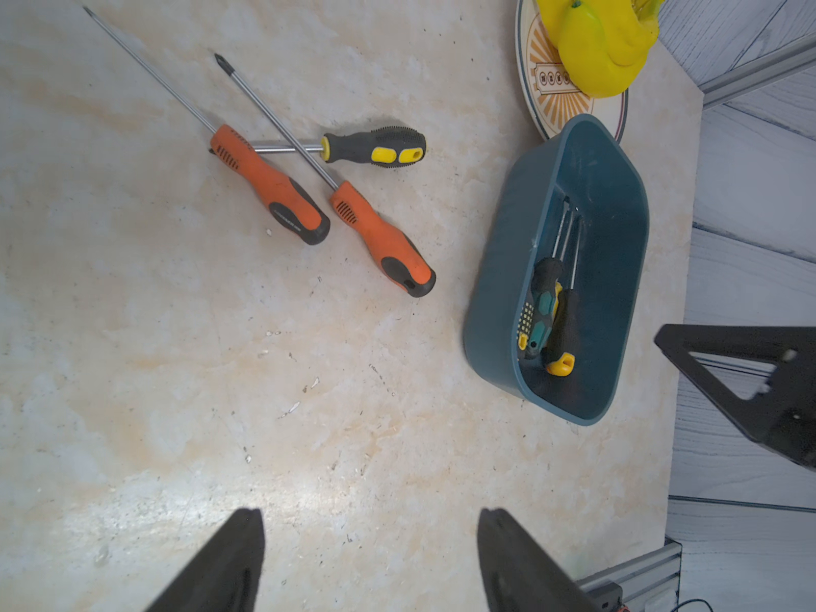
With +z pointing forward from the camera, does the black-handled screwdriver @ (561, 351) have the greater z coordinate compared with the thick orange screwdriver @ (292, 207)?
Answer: yes
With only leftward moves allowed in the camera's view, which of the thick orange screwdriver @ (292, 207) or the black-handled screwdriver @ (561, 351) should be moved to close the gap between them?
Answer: the black-handled screwdriver
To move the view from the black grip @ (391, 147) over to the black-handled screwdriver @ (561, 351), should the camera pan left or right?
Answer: right
